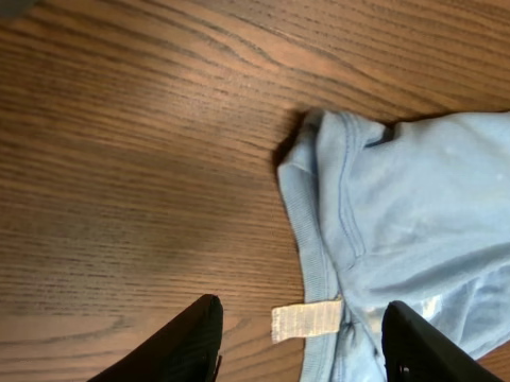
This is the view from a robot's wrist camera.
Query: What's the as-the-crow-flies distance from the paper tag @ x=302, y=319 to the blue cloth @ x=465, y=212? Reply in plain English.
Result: The actual distance between the paper tag @ x=302, y=319 and the blue cloth @ x=465, y=212 is close to 139 millimeters.
